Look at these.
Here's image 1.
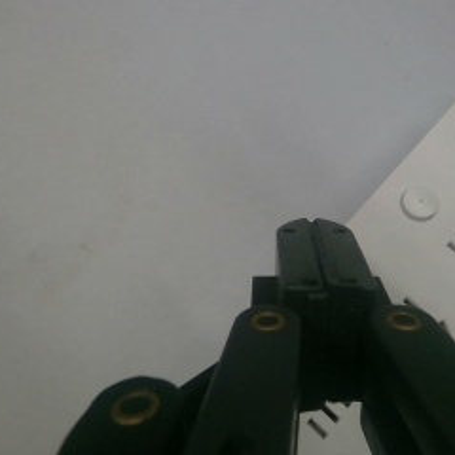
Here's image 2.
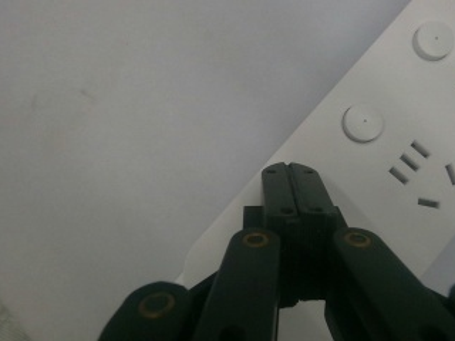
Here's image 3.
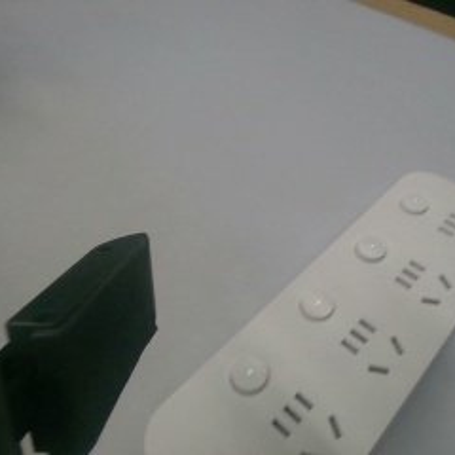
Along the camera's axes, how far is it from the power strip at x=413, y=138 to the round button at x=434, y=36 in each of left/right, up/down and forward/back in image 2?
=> Right by 0.4 inches; up by 1.5 inches; forward by 0.1 inches.
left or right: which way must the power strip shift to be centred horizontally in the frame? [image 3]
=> Left.
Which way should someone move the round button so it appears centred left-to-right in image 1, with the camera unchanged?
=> Left.
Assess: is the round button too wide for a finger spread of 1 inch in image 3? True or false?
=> False.
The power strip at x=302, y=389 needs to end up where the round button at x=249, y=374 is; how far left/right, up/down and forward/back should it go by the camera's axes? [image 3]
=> Left by 0.8 inches; up by 0.2 inches; forward by 0.1 inches.
